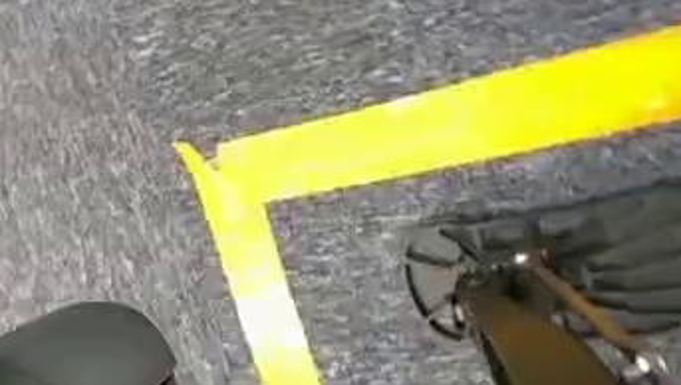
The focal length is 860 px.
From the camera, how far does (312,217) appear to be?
0.785 m

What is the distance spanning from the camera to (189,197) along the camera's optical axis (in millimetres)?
831

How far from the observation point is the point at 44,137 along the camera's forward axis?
2.894ft

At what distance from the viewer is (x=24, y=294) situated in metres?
0.969

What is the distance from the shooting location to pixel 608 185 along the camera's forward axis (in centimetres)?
68.0

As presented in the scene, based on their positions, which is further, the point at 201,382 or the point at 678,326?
the point at 201,382

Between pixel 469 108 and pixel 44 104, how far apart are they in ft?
1.461

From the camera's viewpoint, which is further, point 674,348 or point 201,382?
point 201,382

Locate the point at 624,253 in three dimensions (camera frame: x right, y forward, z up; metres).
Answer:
(0.201, 0.676, -0.042)

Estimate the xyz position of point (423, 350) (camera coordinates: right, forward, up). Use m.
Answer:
(0.068, 0.787, -0.137)

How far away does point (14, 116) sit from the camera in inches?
35.09

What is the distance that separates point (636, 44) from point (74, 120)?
0.529 m

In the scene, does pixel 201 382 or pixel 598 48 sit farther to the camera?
pixel 201 382

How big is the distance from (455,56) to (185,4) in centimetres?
25.0

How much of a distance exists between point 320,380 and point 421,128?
27.5 cm

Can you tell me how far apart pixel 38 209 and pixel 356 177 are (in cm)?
38.4

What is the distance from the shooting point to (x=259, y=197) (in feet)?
2.622

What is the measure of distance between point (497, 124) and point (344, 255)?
0.184m

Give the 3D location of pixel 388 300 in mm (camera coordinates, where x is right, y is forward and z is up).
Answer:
(37, 784, -94)

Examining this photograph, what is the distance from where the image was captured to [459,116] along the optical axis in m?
0.703

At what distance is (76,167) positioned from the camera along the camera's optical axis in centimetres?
87.7
